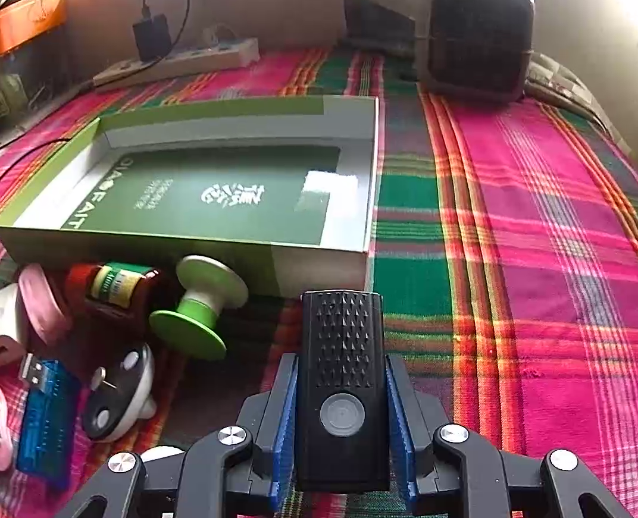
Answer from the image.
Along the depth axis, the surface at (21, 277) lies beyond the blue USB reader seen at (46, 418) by five centimetres.
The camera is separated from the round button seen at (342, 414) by ten centimetres.
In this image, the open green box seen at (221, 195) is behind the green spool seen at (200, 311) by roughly eight centimetres.
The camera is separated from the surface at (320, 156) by twenty-four centimetres.
